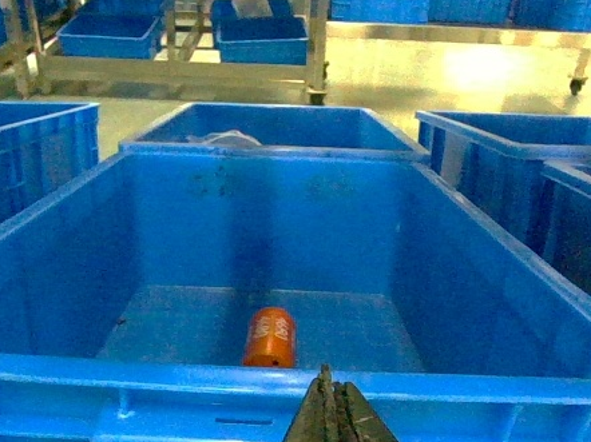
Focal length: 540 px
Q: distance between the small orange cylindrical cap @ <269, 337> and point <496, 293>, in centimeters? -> 18.9
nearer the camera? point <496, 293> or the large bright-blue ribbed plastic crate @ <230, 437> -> large bright-blue ribbed plastic crate @ <230, 437>
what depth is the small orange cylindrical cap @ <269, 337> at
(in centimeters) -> 44.2
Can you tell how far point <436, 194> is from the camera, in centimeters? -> 48.0
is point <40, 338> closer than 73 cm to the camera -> Yes.
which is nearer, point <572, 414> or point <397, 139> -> point <572, 414>
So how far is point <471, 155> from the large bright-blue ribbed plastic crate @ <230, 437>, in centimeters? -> 66.0
